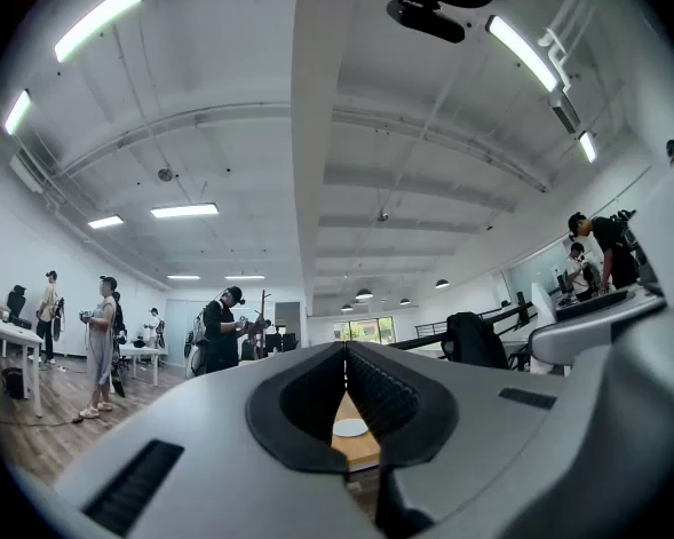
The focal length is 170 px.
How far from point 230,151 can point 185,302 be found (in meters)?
6.283

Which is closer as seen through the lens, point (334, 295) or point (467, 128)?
point (467, 128)

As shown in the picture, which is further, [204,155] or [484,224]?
[484,224]

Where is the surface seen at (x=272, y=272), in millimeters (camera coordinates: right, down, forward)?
(-2595, 152, 6817)

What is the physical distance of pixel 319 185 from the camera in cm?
119.2

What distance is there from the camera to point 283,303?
635.1cm

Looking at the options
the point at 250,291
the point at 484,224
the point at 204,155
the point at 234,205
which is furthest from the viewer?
the point at 250,291

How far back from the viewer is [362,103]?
4.997 feet

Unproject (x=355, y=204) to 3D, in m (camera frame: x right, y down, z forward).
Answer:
(0.407, -1.474, 3.720)

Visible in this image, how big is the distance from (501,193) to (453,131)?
3045mm

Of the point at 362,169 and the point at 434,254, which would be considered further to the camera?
the point at 434,254

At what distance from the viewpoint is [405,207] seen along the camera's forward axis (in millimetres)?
3876

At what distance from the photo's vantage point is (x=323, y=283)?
684.1cm

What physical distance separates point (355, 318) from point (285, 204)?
513.0 cm

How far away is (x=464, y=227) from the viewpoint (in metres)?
4.791

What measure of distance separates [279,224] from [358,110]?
3.128 metres

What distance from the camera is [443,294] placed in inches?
265.92

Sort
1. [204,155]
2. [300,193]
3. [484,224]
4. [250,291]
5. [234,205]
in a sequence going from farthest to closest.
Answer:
[250,291], [484,224], [234,205], [204,155], [300,193]

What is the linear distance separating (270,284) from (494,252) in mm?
8415

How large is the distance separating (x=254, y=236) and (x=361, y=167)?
329.2cm

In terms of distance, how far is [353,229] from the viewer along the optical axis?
178.93 inches

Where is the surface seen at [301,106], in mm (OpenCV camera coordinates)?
(-188, -810, 656)

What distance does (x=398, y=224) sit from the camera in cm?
440.2
